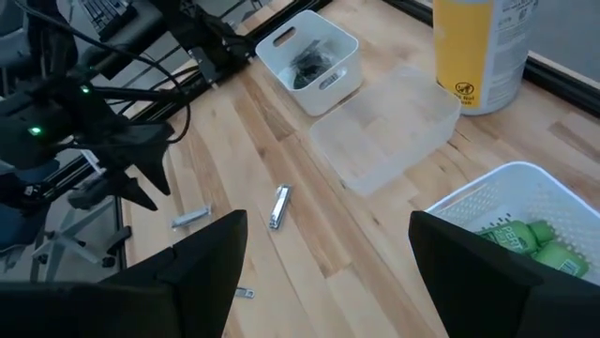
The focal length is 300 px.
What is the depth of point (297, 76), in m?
0.603
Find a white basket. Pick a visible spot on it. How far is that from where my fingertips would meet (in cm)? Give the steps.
Where the fingertips would meet: at (328, 222), depth ≈ 10.9 cm
White basket: at (338, 81), depth ≈ 51.9 cm
Ahead = object depth − fingertip depth = 51.9 − 10.9 = 41.0 cm
Right of the fingertips ≈ 5.7 cm
Down from the fingertips ≈ -17.2 cm
Distance = √(ahead² + right² + down²) = √(41.0² + 5.7² + (-17.2)²) = 44.8 cm
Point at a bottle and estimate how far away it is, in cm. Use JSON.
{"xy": [555, 256], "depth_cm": 30.5}
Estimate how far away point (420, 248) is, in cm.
9.8
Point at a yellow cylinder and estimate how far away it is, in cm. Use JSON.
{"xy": [482, 27], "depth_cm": 32.4}
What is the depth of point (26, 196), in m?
0.753
